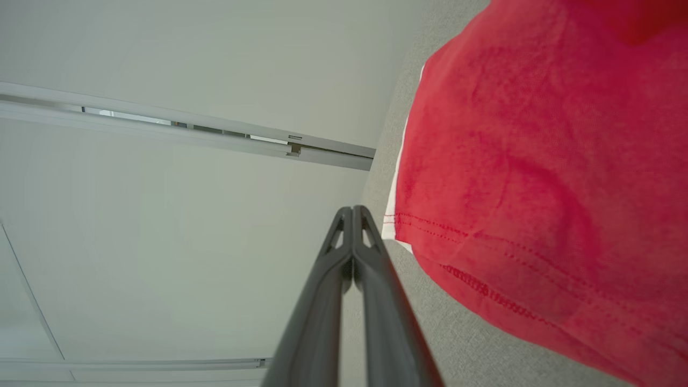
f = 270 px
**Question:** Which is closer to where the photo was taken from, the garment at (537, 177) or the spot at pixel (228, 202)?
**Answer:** The garment at (537, 177)

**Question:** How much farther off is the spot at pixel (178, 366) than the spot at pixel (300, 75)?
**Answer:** Approximately 418 millimetres

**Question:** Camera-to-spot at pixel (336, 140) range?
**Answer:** Approximately 734 millimetres

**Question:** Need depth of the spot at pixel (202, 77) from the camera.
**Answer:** Approximately 588 millimetres

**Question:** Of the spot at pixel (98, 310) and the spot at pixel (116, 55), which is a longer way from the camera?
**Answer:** The spot at pixel (98, 310)

